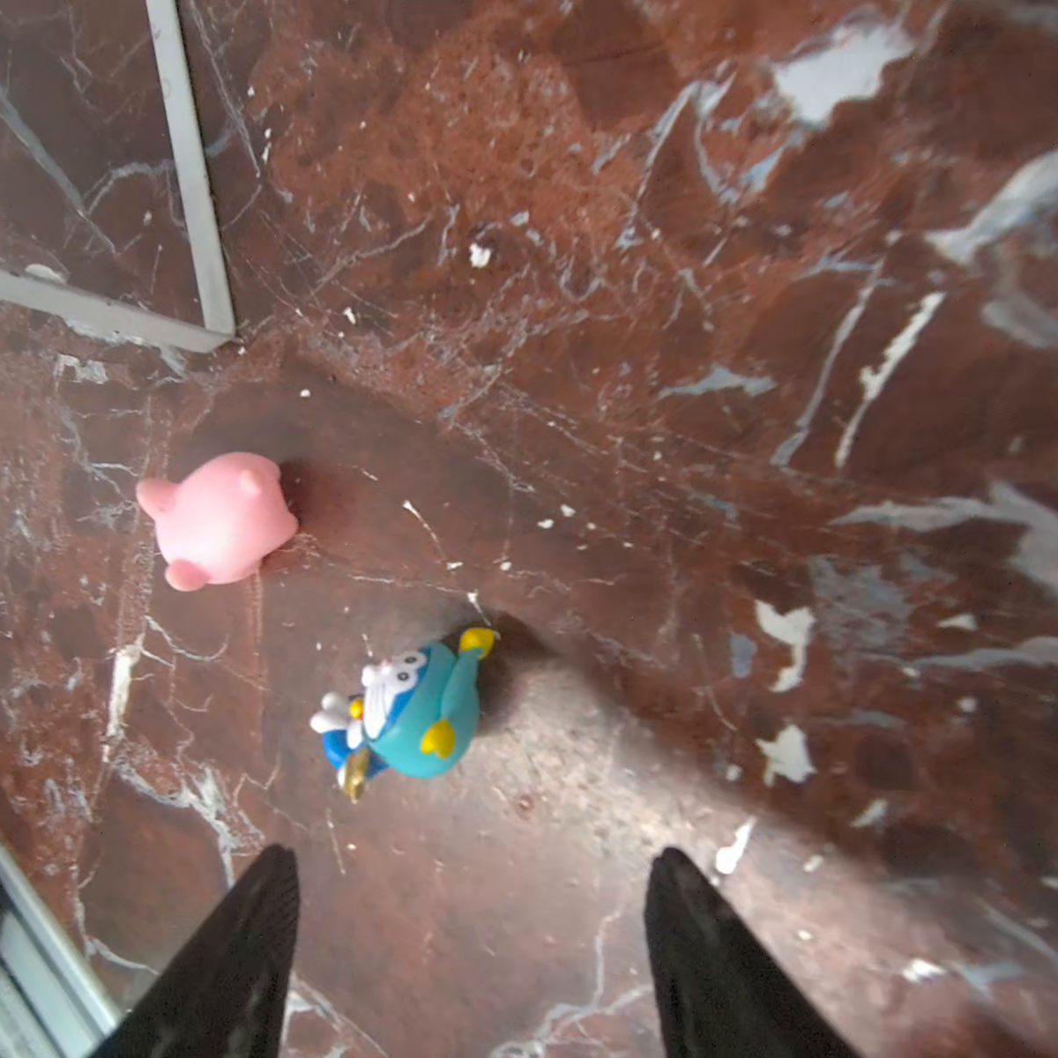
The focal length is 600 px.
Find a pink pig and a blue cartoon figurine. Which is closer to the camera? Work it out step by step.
Pink pig: pixel (216, 532), depth ≈ 16.6 cm
Blue cartoon figurine: pixel (408, 715), depth ≈ 13.1 cm
Compare the depths: 13.1 < 16.6
Answer: blue cartoon figurine
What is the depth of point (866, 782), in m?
0.115
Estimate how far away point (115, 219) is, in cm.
22.3
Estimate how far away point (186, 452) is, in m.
0.207
